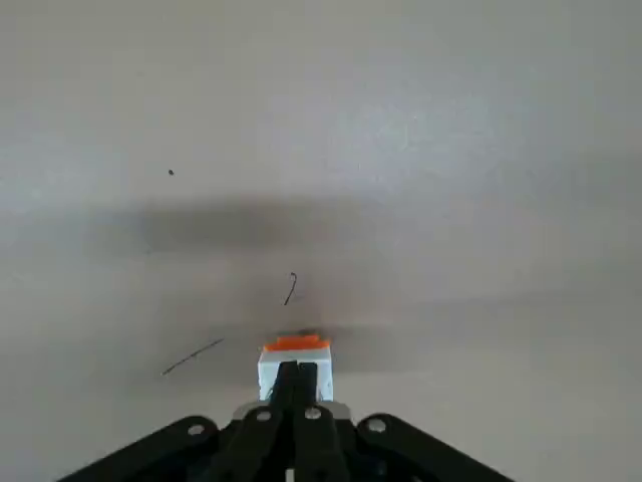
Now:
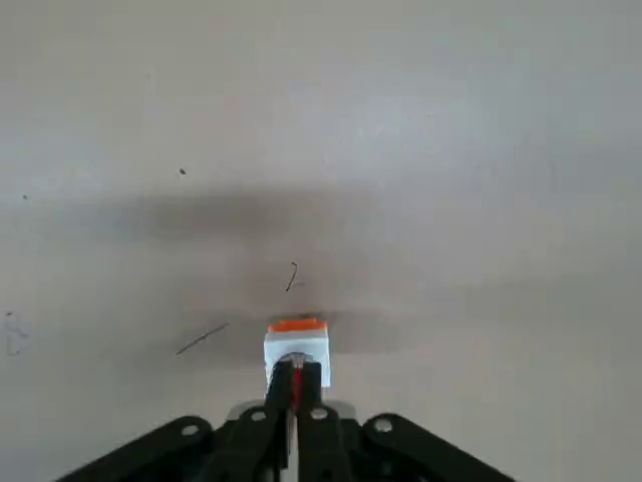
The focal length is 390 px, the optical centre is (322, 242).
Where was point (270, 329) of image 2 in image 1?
[265, 349]
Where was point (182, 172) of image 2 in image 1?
[171, 175]
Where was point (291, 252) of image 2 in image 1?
[289, 264]
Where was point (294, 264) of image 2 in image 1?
[293, 275]
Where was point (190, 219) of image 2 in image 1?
[181, 228]
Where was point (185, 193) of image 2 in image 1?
[176, 200]
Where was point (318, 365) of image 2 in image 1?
on the gripper
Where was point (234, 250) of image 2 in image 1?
[228, 261]
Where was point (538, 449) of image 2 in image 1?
out of view
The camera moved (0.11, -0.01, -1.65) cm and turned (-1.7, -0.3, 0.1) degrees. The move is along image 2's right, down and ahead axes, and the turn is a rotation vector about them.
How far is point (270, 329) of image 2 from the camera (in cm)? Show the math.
In image 1: (265, 349)
Lens distortion: small
Corrected for the turn = (265, 349) rotated by (1.7, 0.3, -0.1) degrees = (268, 337)
Shift in y = 337 − 329 = 8 px, too small to triangulate
Depth ≈ 24.2 cm
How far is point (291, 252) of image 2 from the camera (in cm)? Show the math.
In image 1: (289, 264)
Lens distortion: small
Corrected for the turn = (289, 264) rotated by (1.7, 0.3, -0.1) degrees = (291, 252)
Shift in x = 291 − 291 = 0 px, too small to triangulate
Depth ≈ 26.1 cm
